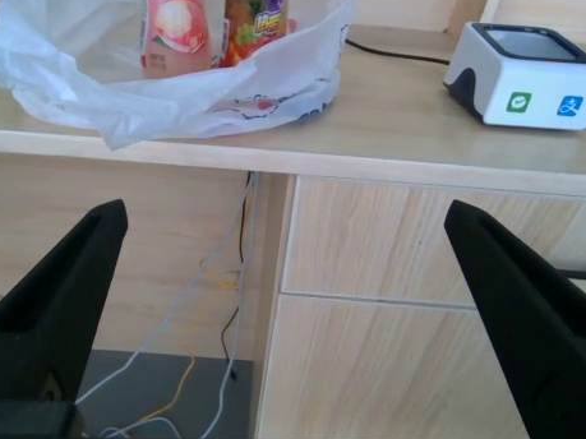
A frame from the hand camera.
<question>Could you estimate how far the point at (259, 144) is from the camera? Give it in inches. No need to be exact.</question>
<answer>It's 14 inches away.</answer>
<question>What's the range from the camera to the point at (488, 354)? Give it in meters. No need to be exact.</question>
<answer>Somewhere near 0.53 meters.</answer>
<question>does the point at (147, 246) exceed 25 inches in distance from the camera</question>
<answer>Yep</answer>
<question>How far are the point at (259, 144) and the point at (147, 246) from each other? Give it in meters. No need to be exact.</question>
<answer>Somewhere around 0.76 meters.</answer>
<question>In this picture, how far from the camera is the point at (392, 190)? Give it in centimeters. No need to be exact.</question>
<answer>38 centimeters or so.</answer>
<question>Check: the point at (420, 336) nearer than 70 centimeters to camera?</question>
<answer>Yep</answer>
